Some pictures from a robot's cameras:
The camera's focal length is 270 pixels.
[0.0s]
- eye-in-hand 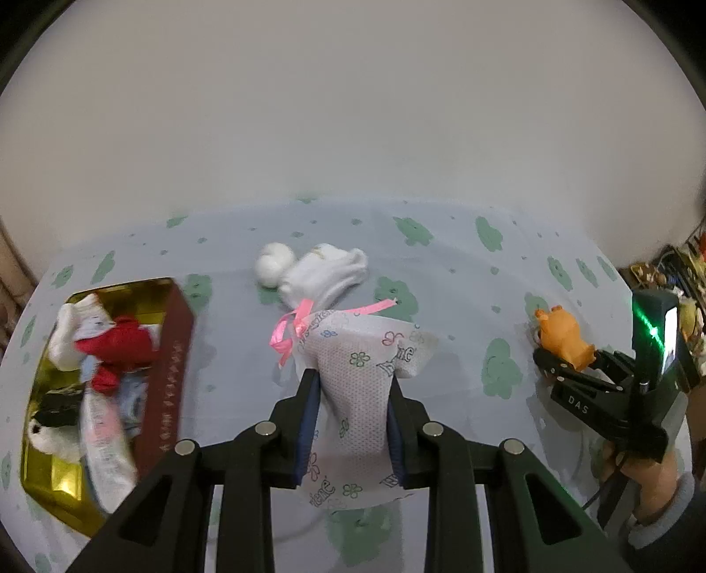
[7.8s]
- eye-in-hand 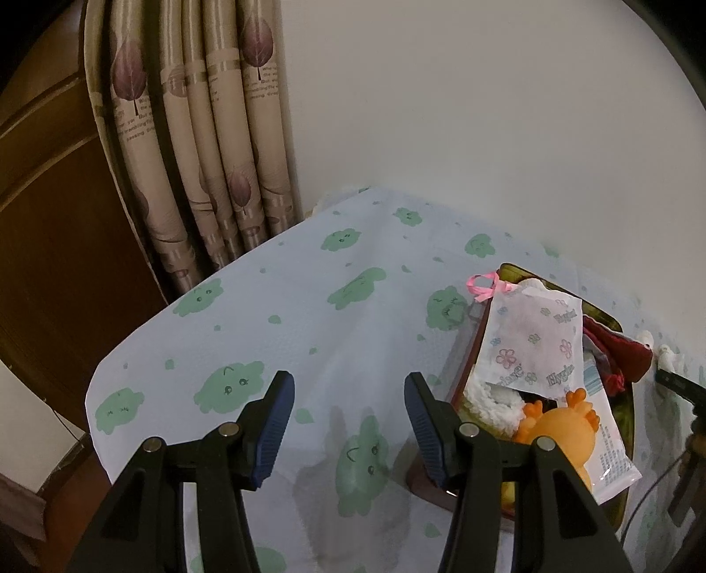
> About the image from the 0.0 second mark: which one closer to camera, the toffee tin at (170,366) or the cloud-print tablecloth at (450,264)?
Going with the toffee tin.
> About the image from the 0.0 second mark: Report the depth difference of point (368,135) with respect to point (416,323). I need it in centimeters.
Point (368,135) is 4 cm farther back.
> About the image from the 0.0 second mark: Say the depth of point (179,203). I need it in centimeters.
Maybe 32 cm.
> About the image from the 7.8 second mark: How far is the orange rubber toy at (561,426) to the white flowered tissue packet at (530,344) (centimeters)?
Straight line: 7 cm.
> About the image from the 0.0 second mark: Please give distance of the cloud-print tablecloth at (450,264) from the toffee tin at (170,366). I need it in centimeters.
Straight line: 31 cm.
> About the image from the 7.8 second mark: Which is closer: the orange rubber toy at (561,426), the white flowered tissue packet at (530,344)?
The orange rubber toy is closer.
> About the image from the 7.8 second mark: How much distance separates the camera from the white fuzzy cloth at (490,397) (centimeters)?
Roughly 15 cm.
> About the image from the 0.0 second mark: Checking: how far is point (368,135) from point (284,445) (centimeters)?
My estimate is 34 cm.
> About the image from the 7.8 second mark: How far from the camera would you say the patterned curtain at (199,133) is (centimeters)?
That's 43 cm.
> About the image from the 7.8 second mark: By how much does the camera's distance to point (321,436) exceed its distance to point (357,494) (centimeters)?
Point (321,436) is 3 cm farther back.
